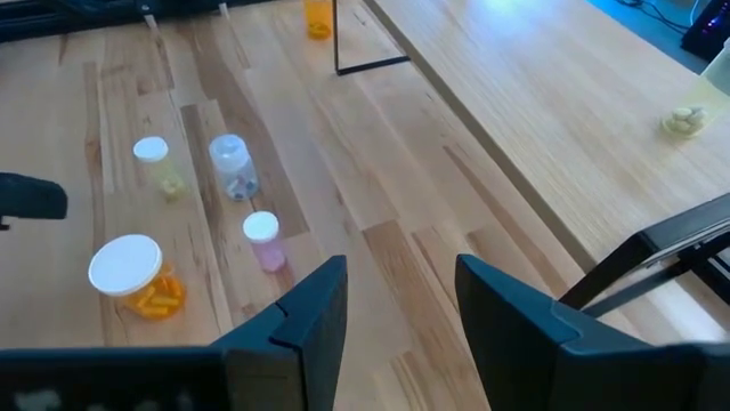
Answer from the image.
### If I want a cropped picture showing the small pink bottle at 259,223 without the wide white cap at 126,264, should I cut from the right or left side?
left

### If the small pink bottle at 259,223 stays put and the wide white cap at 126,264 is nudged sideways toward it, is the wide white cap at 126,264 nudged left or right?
right

